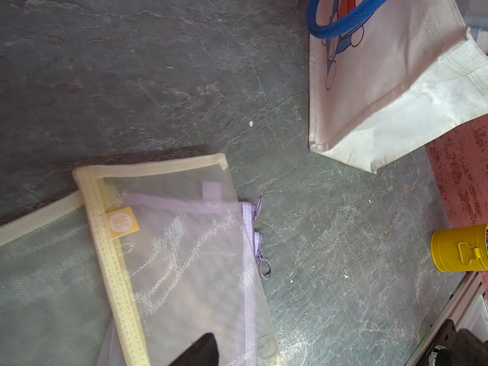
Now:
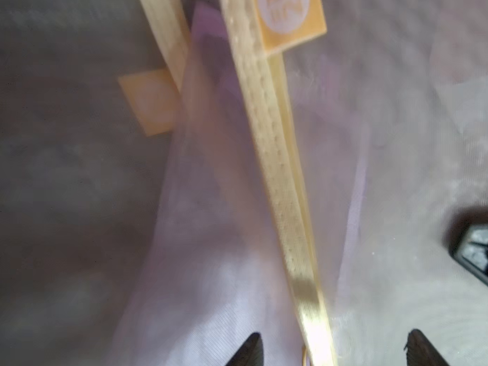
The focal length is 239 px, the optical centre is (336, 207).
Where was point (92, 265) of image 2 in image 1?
[93, 318]
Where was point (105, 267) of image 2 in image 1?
[99, 318]
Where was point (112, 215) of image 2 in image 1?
[100, 294]
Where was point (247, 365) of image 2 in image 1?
on the gripper
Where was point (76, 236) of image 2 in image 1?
[85, 306]
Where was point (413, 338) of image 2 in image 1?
on the gripper
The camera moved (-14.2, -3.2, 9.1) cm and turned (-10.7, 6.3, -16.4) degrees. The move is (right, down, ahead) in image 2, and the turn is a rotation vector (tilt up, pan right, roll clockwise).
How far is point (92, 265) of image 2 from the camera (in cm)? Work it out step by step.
Same point in image 1: (93, 318)
Lens distortion: small, but non-square pixels can throw off triangulation
Depth by eye ≈ 8.6 cm
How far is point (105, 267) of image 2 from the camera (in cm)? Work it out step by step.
Same point in image 1: (99, 318)
Lens distortion: small, but non-square pixels can throw off triangulation
Depth by eye ≈ 8.9 cm
